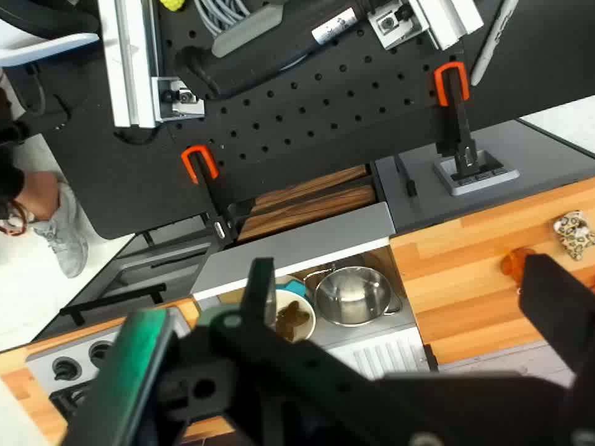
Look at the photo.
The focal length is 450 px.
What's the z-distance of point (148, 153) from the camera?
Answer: 54.9 cm
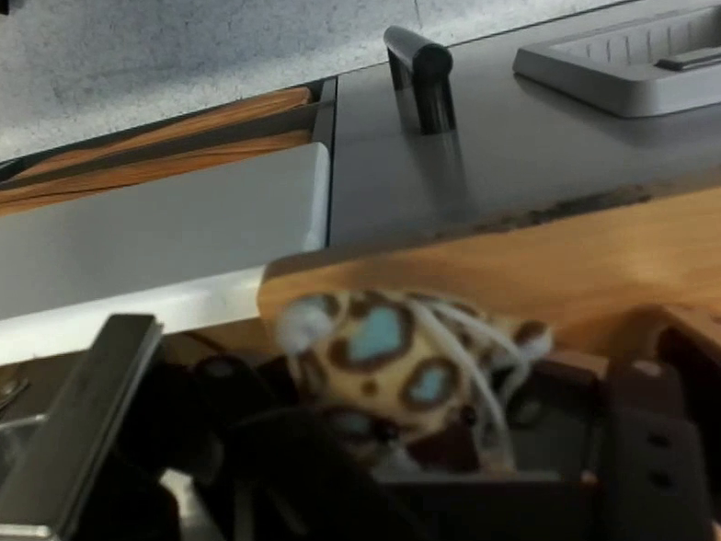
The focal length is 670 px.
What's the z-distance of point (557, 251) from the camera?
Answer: 14.5 cm
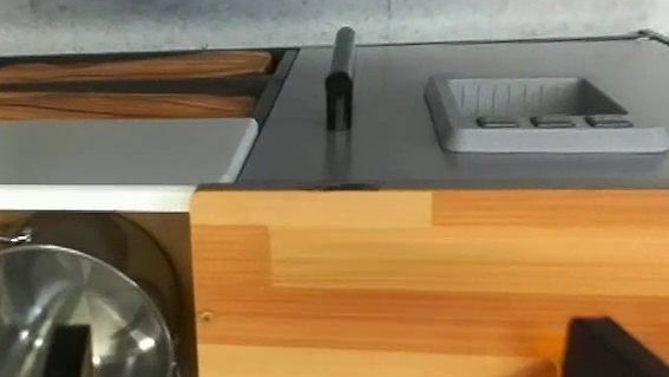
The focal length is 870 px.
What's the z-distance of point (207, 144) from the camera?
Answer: 50.1 cm
